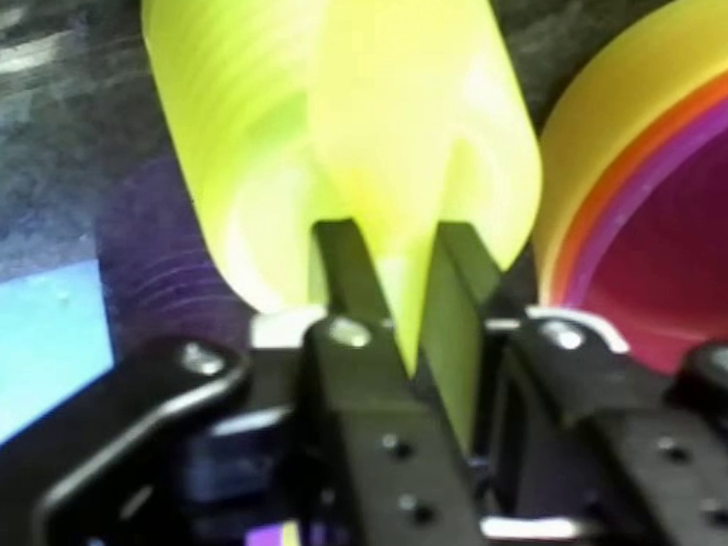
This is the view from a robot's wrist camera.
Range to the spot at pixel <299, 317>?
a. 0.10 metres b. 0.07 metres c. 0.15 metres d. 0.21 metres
c
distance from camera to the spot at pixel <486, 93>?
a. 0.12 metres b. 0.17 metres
b
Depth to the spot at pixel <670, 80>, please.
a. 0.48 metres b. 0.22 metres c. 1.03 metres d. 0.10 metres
b
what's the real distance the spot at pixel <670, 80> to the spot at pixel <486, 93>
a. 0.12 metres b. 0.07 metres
b
